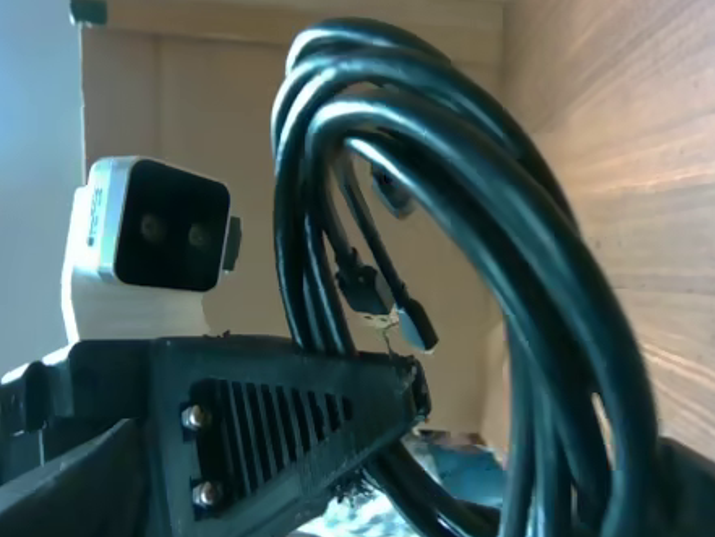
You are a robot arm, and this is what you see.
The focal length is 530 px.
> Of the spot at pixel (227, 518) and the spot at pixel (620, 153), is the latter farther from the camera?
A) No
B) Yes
B) Yes
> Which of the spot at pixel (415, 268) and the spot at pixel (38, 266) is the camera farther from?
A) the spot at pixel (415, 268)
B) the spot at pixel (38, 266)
B) the spot at pixel (38, 266)
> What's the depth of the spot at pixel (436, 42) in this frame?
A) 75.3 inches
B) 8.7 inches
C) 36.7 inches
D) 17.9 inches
C) 36.7 inches
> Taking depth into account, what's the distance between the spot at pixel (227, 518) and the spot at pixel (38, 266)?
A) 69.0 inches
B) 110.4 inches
B) 110.4 inches
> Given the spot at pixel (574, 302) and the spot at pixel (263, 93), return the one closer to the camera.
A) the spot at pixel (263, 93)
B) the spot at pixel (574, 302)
B) the spot at pixel (574, 302)
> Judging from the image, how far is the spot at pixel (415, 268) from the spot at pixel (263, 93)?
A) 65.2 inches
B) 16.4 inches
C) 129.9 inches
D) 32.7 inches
B) 16.4 inches
